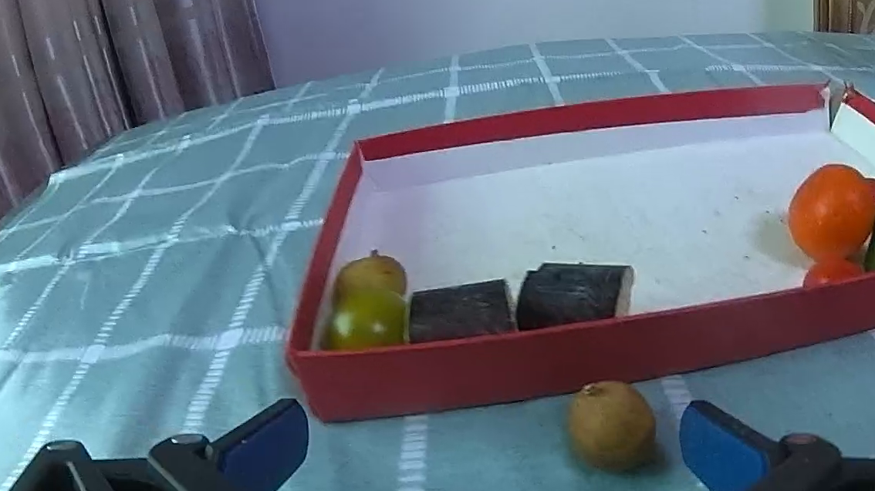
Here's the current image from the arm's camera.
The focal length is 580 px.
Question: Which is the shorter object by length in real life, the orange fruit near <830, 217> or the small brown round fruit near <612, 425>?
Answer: The small brown round fruit

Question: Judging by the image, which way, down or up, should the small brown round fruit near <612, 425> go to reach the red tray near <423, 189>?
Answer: Up

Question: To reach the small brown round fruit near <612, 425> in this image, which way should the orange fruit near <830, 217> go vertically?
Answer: Down

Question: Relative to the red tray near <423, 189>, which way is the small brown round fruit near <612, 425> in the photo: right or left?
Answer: Right

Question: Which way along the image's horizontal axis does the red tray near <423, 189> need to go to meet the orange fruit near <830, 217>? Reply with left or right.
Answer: Right

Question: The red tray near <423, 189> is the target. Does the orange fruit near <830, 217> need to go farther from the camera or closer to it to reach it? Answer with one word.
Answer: Farther

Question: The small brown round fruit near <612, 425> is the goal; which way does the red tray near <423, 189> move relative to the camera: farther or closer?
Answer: Closer

